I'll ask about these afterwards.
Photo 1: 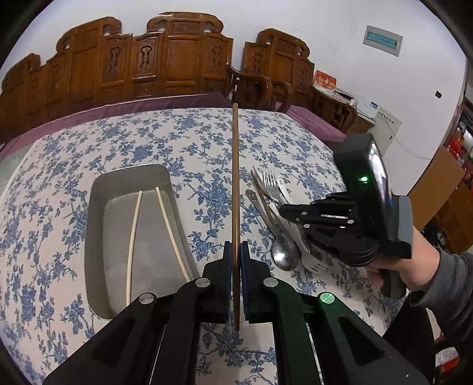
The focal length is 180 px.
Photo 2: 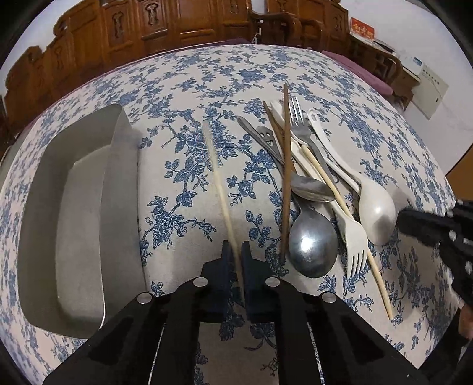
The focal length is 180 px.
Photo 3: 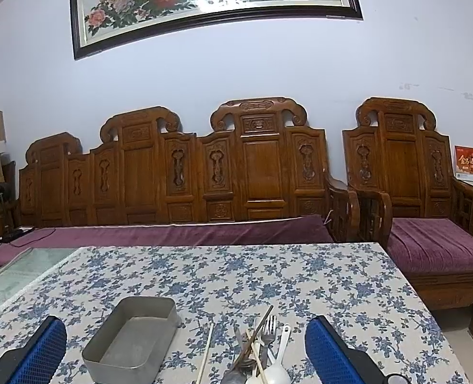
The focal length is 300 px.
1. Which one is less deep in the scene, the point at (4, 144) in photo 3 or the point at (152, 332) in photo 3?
The point at (152, 332) in photo 3
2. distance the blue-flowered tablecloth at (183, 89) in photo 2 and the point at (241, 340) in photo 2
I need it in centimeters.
Approx. 32.4 cm
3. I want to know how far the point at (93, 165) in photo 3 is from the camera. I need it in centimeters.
Approx. 172.8 cm
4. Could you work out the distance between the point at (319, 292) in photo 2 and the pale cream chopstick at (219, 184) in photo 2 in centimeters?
Approx. 12.2 cm
